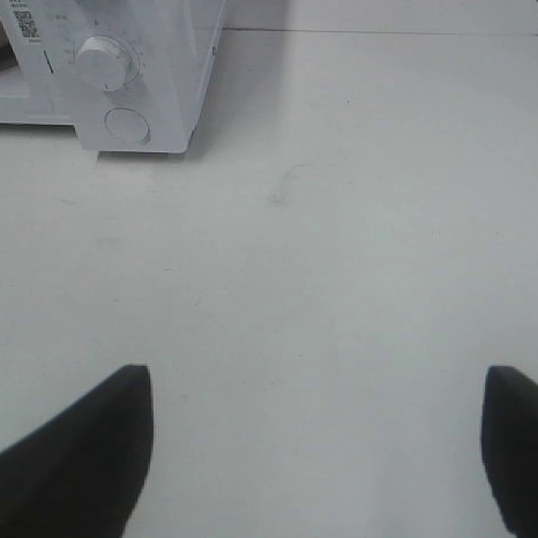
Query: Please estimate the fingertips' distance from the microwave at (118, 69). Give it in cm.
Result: 39
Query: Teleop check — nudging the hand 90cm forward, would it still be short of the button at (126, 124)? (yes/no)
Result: No
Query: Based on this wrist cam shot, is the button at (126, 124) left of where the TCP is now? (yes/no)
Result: Yes
